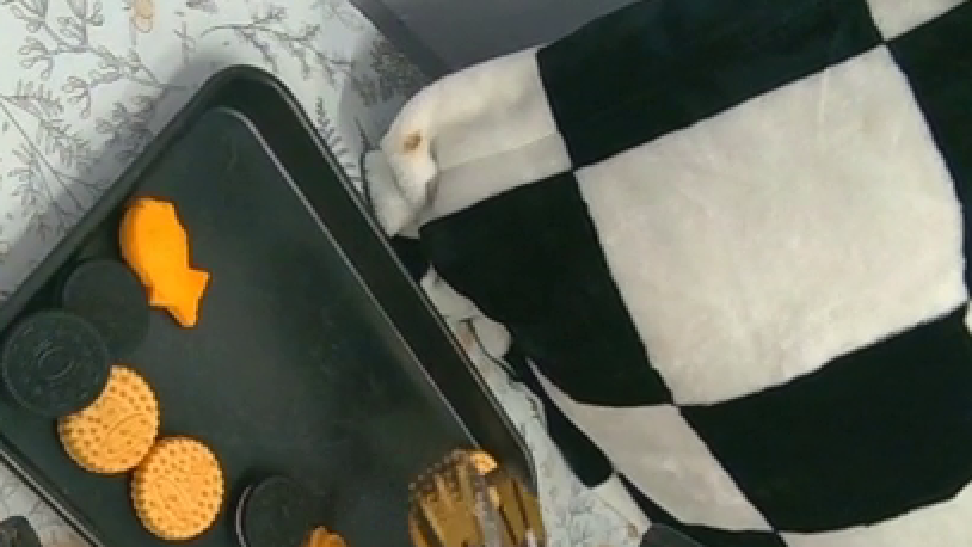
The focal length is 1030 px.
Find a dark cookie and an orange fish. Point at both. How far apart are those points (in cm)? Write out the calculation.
Dark cookie: pixel (51, 354), depth: about 42.5 cm
Orange fish: pixel (151, 230), depth: about 46.7 cm
Offset across the image: about 6.7 cm
Depth offset = 46.7 - 42.5 = 4.2 cm
Distance = sqrt(offset across the image^2 + depth offset^2) = sqrt(6.7^2 + 4.2^2) = 7.9 cm
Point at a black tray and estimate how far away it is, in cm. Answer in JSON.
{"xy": [318, 378], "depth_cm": 56.0}
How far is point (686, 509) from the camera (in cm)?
68.3
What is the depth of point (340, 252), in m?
0.574
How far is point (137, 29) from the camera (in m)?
0.484
